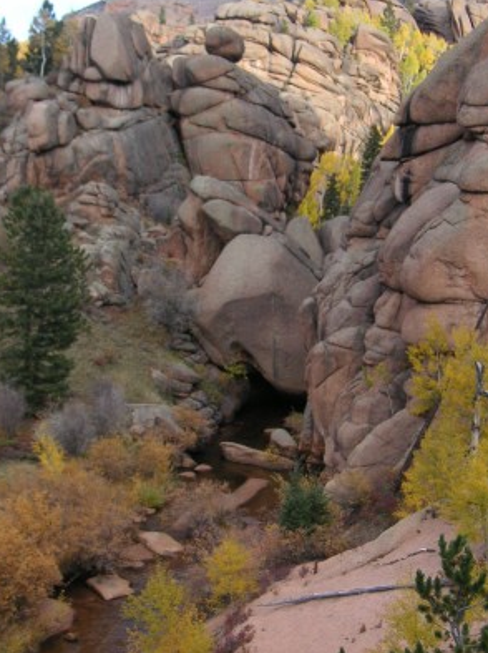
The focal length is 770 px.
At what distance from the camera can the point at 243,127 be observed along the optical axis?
188 ft

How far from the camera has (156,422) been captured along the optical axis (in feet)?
124

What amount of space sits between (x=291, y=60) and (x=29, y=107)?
30.1 meters

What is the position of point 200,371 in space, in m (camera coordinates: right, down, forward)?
(-2.68, 2.73, 46.84)

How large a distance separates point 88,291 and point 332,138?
31994 millimetres

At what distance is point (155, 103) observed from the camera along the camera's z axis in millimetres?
57469

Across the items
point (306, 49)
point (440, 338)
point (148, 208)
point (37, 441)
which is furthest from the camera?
point (306, 49)

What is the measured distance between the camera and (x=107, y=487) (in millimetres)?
30351

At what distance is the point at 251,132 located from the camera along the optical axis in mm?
57673

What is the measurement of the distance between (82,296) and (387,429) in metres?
16.0

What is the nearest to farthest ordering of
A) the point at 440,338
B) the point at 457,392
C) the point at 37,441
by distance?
the point at 457,392 < the point at 440,338 < the point at 37,441

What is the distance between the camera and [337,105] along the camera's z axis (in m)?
73.9

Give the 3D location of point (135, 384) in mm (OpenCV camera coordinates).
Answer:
(-5877, 3143, 41566)

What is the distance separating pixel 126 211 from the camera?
53316 mm

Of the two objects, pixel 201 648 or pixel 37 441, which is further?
pixel 37 441

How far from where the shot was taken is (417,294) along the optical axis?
95.9ft

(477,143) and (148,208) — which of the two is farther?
(148,208)

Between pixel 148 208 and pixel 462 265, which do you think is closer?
pixel 462 265

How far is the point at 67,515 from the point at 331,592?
10.8m

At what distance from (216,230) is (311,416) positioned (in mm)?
17655

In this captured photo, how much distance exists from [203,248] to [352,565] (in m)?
32.4

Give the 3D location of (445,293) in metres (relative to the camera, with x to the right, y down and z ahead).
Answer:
(7.46, -1.23, 28.42)

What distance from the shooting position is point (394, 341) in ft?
103
